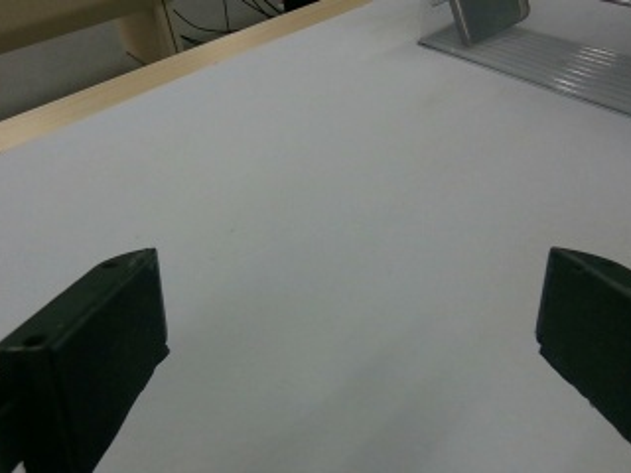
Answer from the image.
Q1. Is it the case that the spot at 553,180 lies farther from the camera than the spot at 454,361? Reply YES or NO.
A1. YES

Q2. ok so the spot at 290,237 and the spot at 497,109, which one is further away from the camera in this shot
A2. The spot at 497,109 is further away.

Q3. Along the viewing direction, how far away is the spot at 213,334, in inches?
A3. Close to 8.3 inches.

